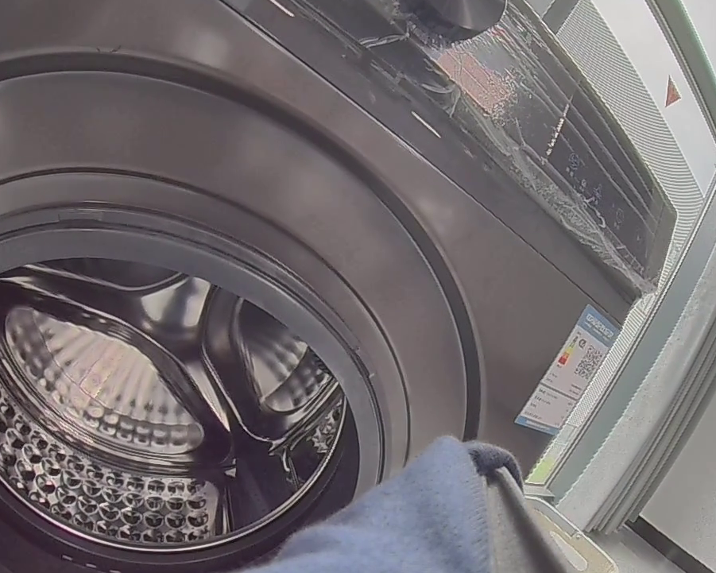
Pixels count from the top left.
1. Does the surface at <590, 166> fall at a range of less than 490 millimetres from the camera?
yes
2. Looking at this photo, is the surface at <681, 503> or the drum seen at <118, 415> farther from where the picture was taken?
the surface at <681, 503>
